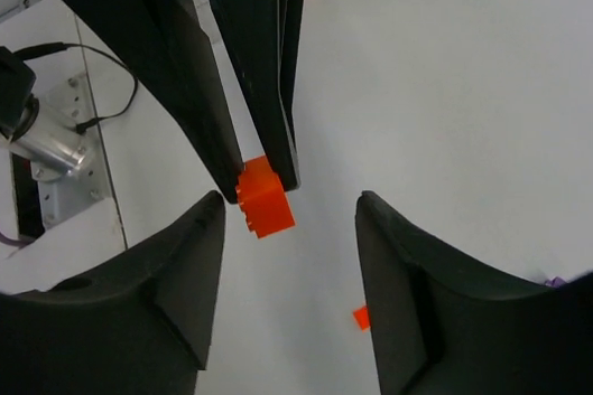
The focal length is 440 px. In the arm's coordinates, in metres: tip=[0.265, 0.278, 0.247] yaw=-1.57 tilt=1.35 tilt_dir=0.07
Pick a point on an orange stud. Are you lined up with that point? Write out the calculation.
Orange stud: pixel (261, 195)
Where the gripper would land, going straight down: (289, 203)
Error right in the image: about -0.004 m
Error up in the image: about -0.002 m
Image right, in the arm's axes = (cos(yaw), sin(yaw)) = (cos(-1.57), sin(-1.57)) = (0.001, -1.000)
Image up, in the arm's axes = (-sin(yaw), cos(yaw)) = (1.000, 0.001)
Move = error right * image right + error up * image up = -0.004 * (0.001, -1.000) + (-0.002) * (1.000, 0.001) = (-0.002, 0.004) m
Goal = tip + move = (0.265, 0.278) + (-0.002, 0.004) = (0.263, 0.282) m
Length of the move = sqrt((-0.002)^2 + 0.004^2) = 0.004 m
Lined up (within 0.02 m)? 0.004 < 0.02, so yes
